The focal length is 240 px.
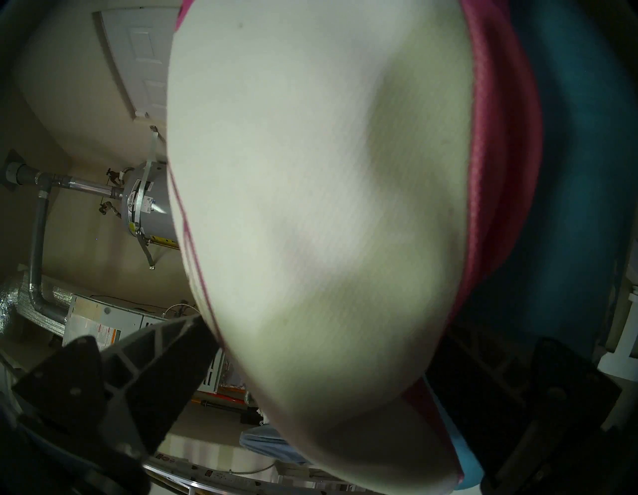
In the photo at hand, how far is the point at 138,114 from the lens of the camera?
140.0 centimetres

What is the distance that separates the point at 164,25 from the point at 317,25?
4.556ft

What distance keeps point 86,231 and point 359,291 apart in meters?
2.82

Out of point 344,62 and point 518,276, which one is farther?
point 518,276

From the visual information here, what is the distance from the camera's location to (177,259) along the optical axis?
2.05 meters

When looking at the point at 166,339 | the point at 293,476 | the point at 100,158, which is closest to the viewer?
the point at 166,339

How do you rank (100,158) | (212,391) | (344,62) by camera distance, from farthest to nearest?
(100,158), (212,391), (344,62)

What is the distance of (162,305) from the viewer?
193.9 centimetres

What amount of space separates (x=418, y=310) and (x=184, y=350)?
0.240ft

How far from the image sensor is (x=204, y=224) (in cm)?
6.1

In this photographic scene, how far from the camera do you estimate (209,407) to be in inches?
62.72

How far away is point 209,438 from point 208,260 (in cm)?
168.7

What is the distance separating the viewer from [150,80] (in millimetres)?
1141

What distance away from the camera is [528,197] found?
0.202 feet

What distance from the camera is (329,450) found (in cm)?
6.7

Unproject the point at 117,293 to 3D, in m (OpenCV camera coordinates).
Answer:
(-1.727, 0.410, 1.866)

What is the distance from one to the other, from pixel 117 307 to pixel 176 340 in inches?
65.55

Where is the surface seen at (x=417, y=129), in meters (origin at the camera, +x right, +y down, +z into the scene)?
(0.018, -0.021, 0.042)

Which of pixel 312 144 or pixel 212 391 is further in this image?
pixel 212 391

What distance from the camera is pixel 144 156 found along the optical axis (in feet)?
5.87

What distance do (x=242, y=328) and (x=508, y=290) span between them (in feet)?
0.32

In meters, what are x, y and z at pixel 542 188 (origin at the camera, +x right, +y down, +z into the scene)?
(0.087, -0.022, 0.080)

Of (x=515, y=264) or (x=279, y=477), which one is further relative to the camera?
(x=279, y=477)
